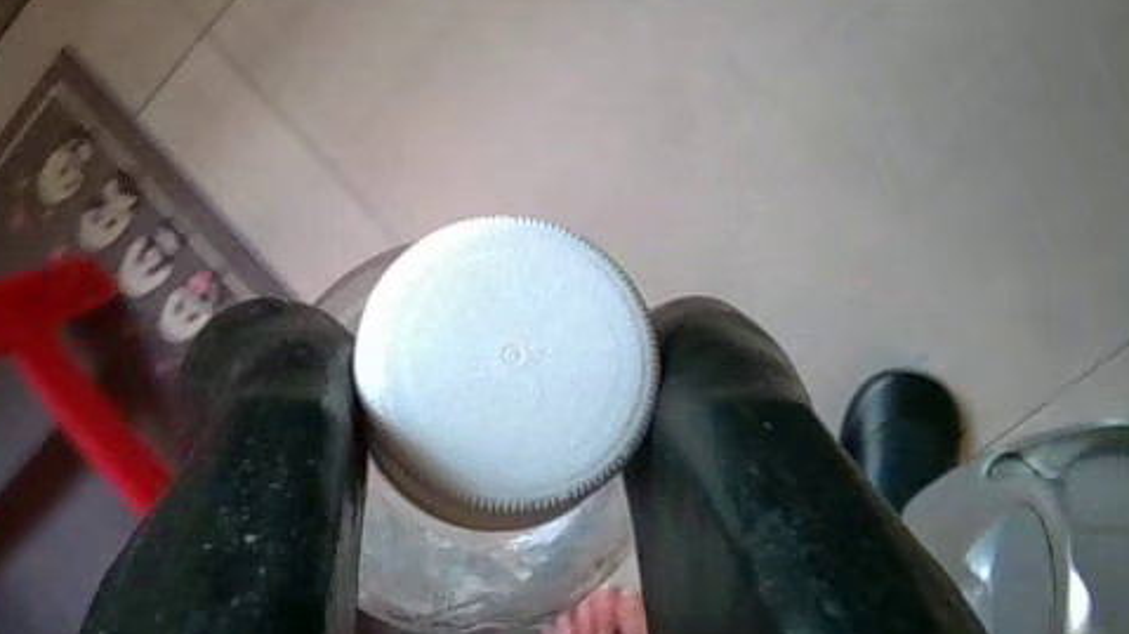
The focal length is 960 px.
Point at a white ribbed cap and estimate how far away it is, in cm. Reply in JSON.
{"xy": [505, 345], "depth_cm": 8.5}
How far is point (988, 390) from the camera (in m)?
0.602
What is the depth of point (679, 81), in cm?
64.4
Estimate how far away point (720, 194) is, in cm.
64.2
